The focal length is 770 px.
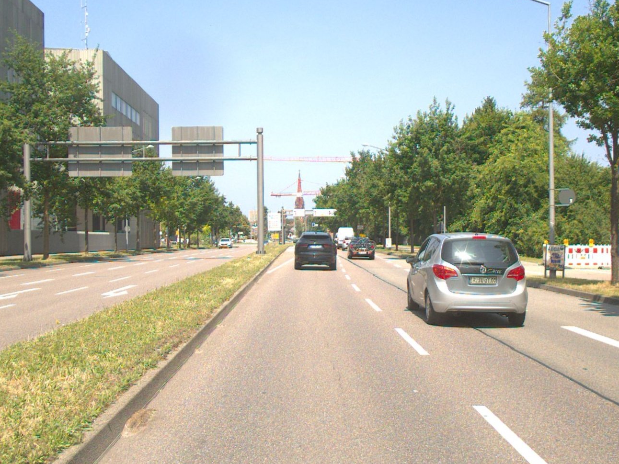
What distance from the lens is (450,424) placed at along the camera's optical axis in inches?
249

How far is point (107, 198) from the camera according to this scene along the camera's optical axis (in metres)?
62.8

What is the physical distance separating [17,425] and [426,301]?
10.1 m

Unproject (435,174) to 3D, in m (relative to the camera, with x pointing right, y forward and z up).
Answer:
(8.17, 50.20, 3.59)

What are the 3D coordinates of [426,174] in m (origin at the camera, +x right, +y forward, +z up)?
(7.47, 49.38, 3.54)

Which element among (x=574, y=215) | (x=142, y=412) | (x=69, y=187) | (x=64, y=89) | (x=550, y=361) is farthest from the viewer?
(x=69, y=187)

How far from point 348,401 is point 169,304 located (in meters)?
7.30

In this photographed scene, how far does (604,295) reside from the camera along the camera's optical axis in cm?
1952

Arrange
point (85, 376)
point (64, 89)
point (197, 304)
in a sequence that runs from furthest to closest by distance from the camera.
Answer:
point (64, 89) > point (197, 304) > point (85, 376)

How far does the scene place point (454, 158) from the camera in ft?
161

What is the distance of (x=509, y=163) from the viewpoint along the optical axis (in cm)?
6157

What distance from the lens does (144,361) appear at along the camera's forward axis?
784 cm

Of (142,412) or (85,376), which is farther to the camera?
(85,376)

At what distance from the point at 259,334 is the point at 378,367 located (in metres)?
3.23

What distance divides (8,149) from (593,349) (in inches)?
1504

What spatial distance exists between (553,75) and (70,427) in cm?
2006

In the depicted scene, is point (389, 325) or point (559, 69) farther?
point (559, 69)

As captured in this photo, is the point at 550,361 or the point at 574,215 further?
the point at 574,215

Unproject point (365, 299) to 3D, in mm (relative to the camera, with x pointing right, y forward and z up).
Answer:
(1345, 18562, -1543)

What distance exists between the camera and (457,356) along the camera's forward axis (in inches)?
388

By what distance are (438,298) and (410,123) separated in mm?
40079

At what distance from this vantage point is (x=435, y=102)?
51093 millimetres

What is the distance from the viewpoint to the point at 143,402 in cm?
668
